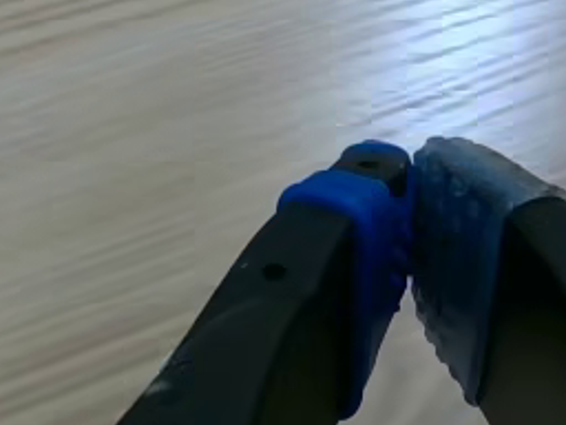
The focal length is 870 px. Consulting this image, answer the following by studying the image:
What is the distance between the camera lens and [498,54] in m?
0.198

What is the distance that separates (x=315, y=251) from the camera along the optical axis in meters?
0.093

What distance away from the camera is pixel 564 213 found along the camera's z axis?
9.6 cm

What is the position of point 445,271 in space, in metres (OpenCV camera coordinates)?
(0.021, 0.007, 0.112)

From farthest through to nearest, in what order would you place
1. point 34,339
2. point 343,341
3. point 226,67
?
1. point 226,67
2. point 34,339
3. point 343,341

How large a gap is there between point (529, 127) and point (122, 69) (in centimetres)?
9.2

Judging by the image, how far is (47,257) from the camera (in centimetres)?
17.7

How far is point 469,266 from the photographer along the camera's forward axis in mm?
104

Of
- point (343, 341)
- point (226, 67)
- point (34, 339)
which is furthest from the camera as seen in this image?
point (226, 67)

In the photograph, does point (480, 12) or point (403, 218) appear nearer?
point (403, 218)

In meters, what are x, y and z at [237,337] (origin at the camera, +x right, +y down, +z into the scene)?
(-0.004, 0.011, 0.080)

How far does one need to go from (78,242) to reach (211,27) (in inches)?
2.30

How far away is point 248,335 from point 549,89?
137mm

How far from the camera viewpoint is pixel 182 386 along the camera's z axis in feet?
0.243

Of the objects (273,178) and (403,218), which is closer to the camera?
(403,218)

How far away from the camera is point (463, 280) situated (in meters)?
0.106

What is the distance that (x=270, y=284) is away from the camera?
88 mm

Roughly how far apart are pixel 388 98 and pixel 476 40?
0.089 feet

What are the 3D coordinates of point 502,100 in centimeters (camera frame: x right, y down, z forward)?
(5.0, -2.5, 19.3)

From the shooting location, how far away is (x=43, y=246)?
17.8 cm

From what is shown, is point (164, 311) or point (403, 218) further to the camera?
point (164, 311)

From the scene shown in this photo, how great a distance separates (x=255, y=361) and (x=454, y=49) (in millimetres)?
139
